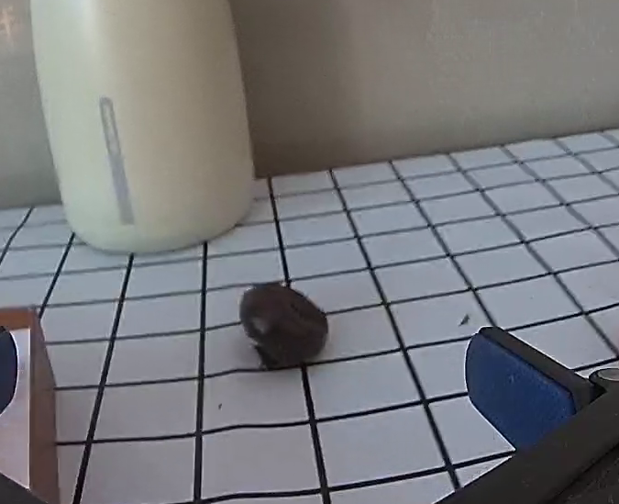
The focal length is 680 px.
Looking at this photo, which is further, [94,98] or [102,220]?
[102,220]

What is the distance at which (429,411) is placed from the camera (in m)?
0.280

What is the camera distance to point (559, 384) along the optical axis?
0.107 m

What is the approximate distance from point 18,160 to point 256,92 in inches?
8.18

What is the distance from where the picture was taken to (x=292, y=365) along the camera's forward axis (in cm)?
31.8

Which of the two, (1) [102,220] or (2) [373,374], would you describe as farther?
(1) [102,220]

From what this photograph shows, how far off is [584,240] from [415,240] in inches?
4.10

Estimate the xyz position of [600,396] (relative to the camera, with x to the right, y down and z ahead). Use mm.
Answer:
(43, 22, 93)

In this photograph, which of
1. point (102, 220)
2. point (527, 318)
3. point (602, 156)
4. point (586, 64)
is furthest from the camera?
point (586, 64)

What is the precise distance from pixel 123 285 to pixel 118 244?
0.035 m

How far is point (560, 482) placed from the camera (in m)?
0.074

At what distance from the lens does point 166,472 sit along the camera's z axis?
0.259 m

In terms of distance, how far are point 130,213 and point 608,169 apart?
343 millimetres

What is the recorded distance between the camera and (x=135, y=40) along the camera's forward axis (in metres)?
0.373

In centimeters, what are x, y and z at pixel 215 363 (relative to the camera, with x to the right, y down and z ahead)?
(-4.4, 5.3, 32.4)

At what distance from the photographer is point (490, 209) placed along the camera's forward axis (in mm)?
441

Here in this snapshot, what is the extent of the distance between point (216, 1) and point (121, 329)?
20.6 centimetres

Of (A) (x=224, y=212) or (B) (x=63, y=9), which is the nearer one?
(B) (x=63, y=9)

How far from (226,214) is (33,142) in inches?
8.12

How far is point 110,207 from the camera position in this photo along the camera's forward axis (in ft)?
1.343

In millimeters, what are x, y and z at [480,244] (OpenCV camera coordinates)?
(102, -3, 403)

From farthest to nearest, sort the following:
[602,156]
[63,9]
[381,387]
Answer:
[602,156] → [63,9] → [381,387]

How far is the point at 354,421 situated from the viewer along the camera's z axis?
0.280 m
